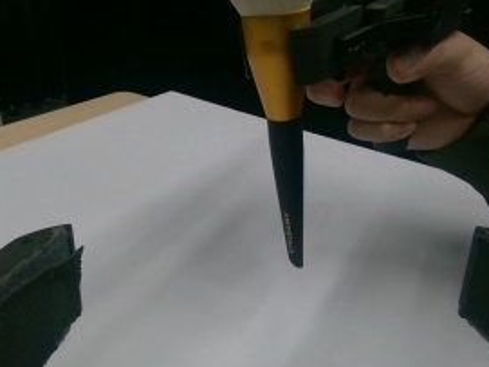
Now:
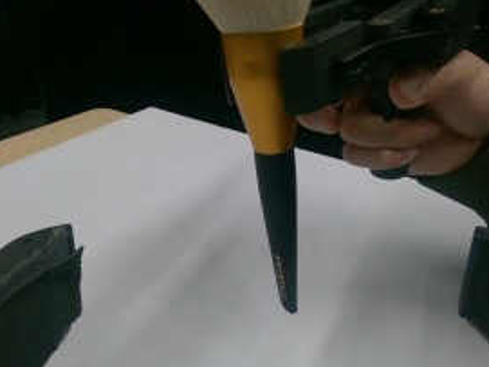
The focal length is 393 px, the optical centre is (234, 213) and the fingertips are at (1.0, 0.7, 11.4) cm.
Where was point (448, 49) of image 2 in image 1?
[437, 30]
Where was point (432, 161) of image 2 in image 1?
[429, 135]
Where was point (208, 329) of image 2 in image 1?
[219, 289]
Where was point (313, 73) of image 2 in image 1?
[318, 50]
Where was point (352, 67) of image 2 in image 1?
[351, 45]
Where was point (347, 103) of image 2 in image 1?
[353, 82]
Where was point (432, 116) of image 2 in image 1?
[429, 93]
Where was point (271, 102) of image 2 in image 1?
[282, 74]
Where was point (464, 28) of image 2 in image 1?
[455, 11]
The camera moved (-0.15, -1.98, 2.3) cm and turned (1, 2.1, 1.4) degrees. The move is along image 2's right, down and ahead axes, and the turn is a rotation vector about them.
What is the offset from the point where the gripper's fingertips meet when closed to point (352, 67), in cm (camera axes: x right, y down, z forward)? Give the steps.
In image 1: (351, 45)
Lens distortion: small
Corrected for the turn = (351, 45) rotated by (-1, -2.1, -1.4) degrees = (331, 52)
Disparity in x = 331 − 352 = -21 px
Pixels from centre = 331 − 234 = 97 px
Depth = (focal length × move right − pixels from centre × move ahead) ÷ disparity = (393 × (-0.15) − 97 × 2.3) ÷ (-21) = (-58.95 − 223.1) ÷ (-21) = -282.05 ÷ (-21) = 13.4 cm
Right of the camera = (x − centre x) × depth ÷ focal length = (352 − 234) × 13.4 ÷ 393 = 4.0 cm
Down from the camera = (y − centre y) × depth ÷ focal length = (67 − 213) × 13.4 ÷ 393 = -5.0 cm
Offset = (right, down, depth) − fingertips = (4.0, -5.0, 13.4) − (1.0, 0.7, 11.4) = (3.0, -5.7, 2.0) cm
Between the fingers? no
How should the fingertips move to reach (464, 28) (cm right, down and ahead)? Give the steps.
In image 1: (455, 11)
Lens distortion: small
Corrected for the turn = (455, 11) rotated by (-1, -2.1, -1.4) degrees = (430, 18)
Disparity in x = 430 − 464 = -34 px
Pixels from centre = 430 − 234 = 196 px
Depth = (focal length × move right − pixels from centre × move ahead) ÷ disparity = (393 × (-0.15) − 196 × 2.3) ÷ (-34) = (-58.95 − 450.8) ÷ (-34) = -509.75 ÷ (-34) = 15.0 cm
Right of the camera ≈ 8.9 cm
Down from the camera ≈ -7.2 cm
Offset = (right, down, depth) − fingertips = (8.9, -7.2, 15.0) − (1.0, 0.7, 11.4) = (7.9, -7.9, 3.6) cm
Between the fingers? no
